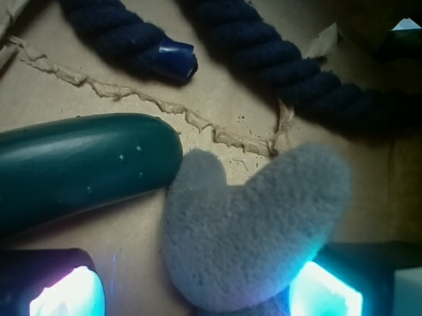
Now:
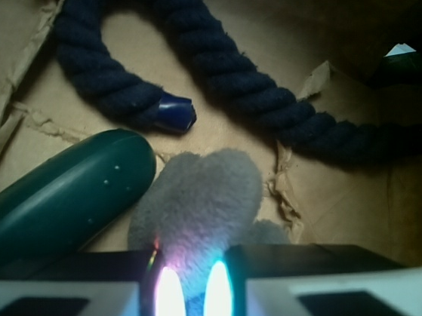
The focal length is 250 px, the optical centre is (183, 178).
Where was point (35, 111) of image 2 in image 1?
[30, 46]
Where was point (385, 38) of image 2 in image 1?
[391, 12]
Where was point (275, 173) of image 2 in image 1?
[276, 133]
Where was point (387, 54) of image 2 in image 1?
[394, 28]
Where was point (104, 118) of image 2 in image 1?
[102, 61]
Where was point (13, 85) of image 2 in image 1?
[11, 17]
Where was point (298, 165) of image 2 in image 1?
[299, 128]
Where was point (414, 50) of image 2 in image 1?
[419, 26]
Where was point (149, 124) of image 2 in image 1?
[147, 68]
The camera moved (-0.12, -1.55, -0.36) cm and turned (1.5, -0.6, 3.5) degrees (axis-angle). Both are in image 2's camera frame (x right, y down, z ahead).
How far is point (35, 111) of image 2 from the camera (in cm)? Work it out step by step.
In image 1: (30, 46)
Lens distortion: too large to triangulate
Estimated depth ≈ 8.3 cm
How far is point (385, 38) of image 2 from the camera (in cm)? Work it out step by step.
In image 1: (391, 12)
Lens distortion: too large to triangulate
Estimated depth ≈ 10.6 cm
